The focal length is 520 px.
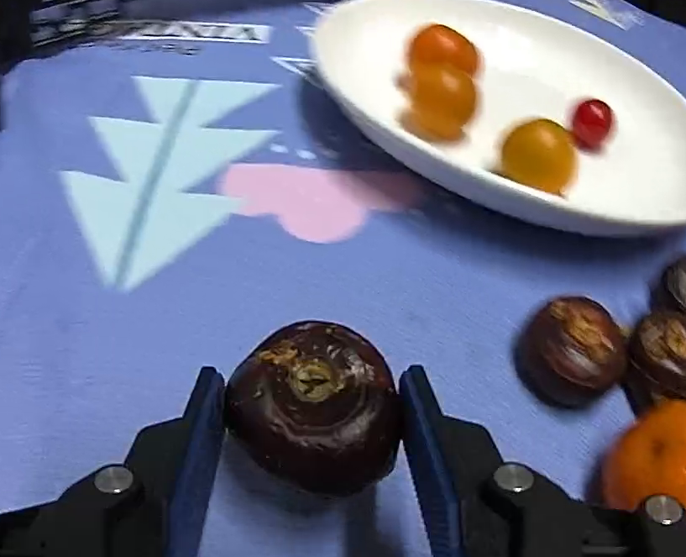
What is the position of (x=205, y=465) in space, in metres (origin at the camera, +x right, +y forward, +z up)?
(-0.028, 0.098, -0.038)

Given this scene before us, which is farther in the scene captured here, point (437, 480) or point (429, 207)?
point (429, 207)

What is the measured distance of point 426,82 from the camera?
9.13 inches

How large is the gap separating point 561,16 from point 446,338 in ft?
1.438

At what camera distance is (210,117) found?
0.841 feet

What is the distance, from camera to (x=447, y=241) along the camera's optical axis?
0.703 ft

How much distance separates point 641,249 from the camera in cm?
22.6

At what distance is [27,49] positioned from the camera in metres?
0.284

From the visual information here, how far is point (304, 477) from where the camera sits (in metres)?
0.111

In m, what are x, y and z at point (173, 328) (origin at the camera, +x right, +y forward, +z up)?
(-0.058, 0.172, -0.018)

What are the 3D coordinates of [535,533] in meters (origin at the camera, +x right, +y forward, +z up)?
(0.029, 0.067, -0.038)

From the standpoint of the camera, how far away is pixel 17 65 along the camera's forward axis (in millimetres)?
283

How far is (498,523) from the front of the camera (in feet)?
0.240

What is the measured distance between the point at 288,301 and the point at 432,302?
0.175 ft

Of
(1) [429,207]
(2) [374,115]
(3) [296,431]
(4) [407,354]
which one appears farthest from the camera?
(1) [429,207]

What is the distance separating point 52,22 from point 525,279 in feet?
1.094

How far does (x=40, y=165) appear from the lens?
220 millimetres

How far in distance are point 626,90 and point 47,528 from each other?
0.391 metres

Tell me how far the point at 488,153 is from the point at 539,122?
0.046 metres

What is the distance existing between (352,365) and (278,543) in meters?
0.057

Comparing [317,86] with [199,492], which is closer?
[199,492]

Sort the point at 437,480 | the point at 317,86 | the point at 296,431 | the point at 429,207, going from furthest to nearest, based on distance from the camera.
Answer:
the point at 317,86
the point at 429,207
the point at 296,431
the point at 437,480

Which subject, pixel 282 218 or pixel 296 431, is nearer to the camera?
pixel 296 431
